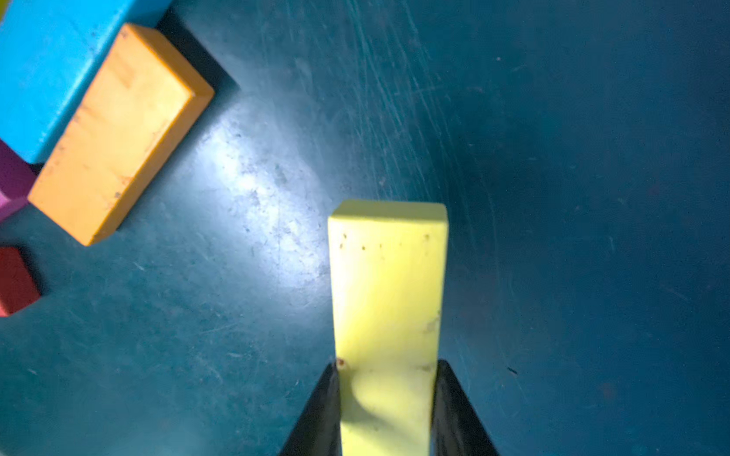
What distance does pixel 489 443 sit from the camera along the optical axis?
0.064m

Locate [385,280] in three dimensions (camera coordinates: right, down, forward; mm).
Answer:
(5, 12, 74)

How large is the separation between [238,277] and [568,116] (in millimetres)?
153

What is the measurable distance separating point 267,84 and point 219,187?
0.047 m

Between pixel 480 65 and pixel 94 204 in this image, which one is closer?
pixel 480 65

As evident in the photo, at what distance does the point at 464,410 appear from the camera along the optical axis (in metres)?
0.072

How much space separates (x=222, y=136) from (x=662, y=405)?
0.232 meters

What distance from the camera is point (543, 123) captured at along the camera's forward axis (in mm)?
104

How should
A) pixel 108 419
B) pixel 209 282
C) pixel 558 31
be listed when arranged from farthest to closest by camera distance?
pixel 108 419 > pixel 209 282 > pixel 558 31

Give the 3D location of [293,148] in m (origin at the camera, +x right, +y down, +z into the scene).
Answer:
(-0.029, -0.030, 0.120)

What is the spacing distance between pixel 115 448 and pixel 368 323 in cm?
23.6

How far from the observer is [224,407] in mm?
177

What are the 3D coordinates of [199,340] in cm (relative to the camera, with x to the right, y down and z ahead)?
(-8.8, 5.6, 16.2)

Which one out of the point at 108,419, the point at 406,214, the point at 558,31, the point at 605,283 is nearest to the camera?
the point at 406,214

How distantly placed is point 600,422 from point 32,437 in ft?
1.152

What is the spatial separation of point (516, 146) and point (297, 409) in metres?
0.168

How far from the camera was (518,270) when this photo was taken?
12.4 cm

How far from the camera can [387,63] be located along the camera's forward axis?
105 millimetres

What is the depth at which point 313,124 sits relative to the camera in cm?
11.5

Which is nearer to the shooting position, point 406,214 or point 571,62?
point 406,214

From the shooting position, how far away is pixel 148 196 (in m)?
0.138

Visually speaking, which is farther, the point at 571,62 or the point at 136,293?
the point at 136,293

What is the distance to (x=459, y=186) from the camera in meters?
0.115
